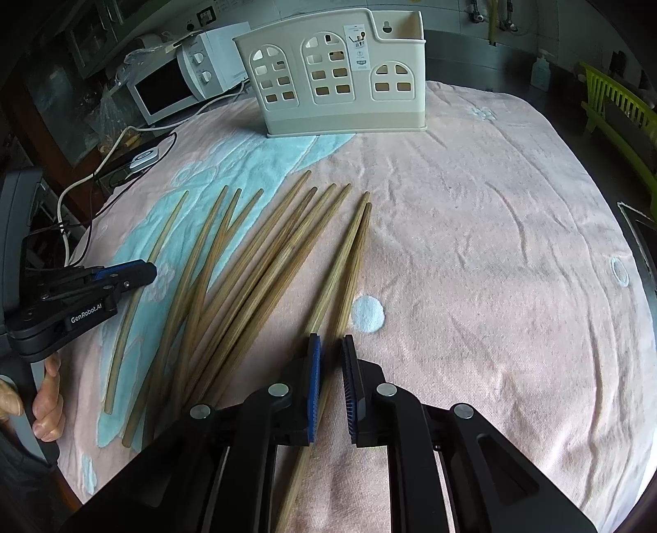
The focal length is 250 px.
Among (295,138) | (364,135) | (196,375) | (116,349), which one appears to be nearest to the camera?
(196,375)

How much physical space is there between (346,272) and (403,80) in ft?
0.676

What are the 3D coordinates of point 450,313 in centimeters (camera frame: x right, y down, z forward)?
(6.7, 1.9, 12.6)

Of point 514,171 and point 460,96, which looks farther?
point 460,96

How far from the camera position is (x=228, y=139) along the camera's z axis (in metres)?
0.309

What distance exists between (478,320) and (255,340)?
0.419 feet

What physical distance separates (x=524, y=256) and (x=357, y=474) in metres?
0.165

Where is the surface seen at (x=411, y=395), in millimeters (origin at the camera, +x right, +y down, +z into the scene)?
(27, 37, 72)

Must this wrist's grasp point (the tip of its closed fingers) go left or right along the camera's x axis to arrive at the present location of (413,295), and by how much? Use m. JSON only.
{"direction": "right", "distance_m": 0.047}

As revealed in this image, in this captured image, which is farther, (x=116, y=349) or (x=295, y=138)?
(x=295, y=138)

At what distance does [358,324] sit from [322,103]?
0.762 ft

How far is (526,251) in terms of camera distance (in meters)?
0.133

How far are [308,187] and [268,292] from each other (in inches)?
3.96

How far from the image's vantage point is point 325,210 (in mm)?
183

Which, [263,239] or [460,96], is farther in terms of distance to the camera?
[460,96]

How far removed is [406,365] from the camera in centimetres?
11.7

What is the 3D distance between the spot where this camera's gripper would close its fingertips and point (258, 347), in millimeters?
42

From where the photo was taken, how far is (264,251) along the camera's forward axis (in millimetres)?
174

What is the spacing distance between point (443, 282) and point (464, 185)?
0.097 metres

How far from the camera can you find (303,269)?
6.28 inches

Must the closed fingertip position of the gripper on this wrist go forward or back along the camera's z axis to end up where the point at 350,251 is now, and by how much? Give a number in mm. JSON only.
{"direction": "forward", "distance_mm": 29}

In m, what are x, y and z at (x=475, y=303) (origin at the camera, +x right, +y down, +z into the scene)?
(0.084, 0.014, 0.125)

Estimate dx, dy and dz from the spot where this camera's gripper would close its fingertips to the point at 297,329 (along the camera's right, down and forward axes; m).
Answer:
(-0.018, -0.008, 0.010)

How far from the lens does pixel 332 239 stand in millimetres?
167

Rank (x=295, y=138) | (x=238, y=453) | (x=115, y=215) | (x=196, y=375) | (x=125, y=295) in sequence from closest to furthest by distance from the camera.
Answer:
(x=238, y=453) → (x=196, y=375) → (x=125, y=295) → (x=295, y=138) → (x=115, y=215)

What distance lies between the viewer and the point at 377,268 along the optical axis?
149 mm

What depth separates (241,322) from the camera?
14.5cm
